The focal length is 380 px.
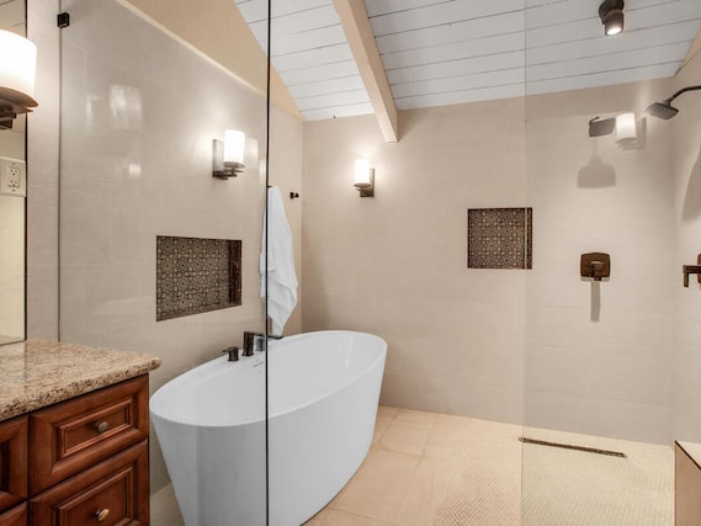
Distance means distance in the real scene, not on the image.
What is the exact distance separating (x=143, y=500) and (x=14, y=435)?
1.56 feet

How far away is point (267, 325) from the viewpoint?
5.34ft

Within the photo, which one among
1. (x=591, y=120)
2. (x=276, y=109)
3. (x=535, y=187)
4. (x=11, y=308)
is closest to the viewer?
(x=11, y=308)

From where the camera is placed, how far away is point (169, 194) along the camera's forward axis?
4.28 feet

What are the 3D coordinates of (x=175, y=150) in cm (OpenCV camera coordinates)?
(-60, -39, 132)

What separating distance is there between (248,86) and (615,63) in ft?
4.48

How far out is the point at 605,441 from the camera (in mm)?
1492

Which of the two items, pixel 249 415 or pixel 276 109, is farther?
pixel 276 109

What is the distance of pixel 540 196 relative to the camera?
178 centimetres

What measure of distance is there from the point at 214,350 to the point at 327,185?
189 centimetres

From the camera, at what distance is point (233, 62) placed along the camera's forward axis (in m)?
1.43

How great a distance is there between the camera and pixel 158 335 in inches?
50.7

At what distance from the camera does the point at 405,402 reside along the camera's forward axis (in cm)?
301

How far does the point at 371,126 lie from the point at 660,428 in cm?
251

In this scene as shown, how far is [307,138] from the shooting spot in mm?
3031

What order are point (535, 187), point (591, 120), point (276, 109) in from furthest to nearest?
1. point (276, 109)
2. point (535, 187)
3. point (591, 120)

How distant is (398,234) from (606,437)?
1849 mm

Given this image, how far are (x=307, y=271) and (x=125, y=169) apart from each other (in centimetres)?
188

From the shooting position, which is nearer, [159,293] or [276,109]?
[159,293]

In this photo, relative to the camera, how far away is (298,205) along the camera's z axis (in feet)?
9.84

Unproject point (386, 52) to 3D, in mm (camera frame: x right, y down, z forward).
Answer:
(234, -1384, 2519)

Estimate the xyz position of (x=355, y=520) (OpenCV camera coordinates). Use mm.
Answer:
(22, 1201, 1786)

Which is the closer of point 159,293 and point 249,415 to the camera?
point 159,293
